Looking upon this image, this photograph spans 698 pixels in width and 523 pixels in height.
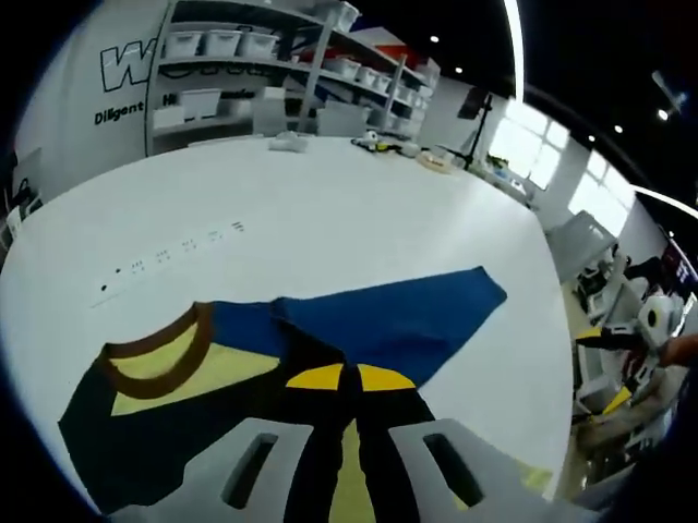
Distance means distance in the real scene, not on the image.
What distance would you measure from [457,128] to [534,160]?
2.01 m

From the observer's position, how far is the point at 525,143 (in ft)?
12.12

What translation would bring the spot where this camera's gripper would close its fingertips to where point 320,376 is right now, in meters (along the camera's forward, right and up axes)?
(-0.031, -0.012, -0.001)

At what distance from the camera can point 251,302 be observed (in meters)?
0.22

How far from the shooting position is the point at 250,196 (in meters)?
0.40

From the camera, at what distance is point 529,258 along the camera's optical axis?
545 mm

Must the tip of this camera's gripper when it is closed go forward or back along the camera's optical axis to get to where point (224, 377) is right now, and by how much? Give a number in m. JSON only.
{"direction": "forward", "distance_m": 0.029}

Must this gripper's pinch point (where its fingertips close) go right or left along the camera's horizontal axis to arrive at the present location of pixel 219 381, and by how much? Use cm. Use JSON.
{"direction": "left", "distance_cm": 10.7}

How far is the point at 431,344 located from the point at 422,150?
134.8cm

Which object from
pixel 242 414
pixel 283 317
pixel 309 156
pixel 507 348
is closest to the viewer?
pixel 242 414

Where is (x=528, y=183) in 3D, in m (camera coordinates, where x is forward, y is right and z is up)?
(4.005, 4.033, 1.793)

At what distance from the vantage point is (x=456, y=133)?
412.8cm

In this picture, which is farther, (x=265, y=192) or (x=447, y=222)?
(x=447, y=222)

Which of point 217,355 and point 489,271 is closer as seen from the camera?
point 217,355

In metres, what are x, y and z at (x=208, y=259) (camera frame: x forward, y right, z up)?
(0.253, -0.183, 0.002)

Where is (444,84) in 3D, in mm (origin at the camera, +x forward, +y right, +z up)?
(3998, 2156, 4200)

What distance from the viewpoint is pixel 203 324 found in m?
0.18

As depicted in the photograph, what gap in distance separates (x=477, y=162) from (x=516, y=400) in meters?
3.18

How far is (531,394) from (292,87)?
123.86 inches

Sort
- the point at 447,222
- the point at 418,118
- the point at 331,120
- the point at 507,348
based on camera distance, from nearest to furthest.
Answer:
the point at 507,348
the point at 447,222
the point at 331,120
the point at 418,118

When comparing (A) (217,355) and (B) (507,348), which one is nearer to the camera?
(A) (217,355)

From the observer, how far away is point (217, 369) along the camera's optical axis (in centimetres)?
15.6

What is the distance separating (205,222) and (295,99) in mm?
2712

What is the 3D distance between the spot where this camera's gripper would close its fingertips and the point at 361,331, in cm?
11.0

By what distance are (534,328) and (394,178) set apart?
0.60 metres

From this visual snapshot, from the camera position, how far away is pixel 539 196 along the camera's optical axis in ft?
12.94

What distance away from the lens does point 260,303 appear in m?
0.23
